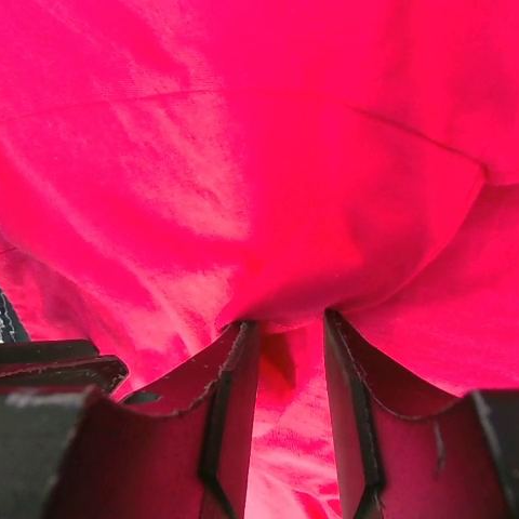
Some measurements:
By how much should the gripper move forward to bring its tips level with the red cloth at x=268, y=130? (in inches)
1.2 in.
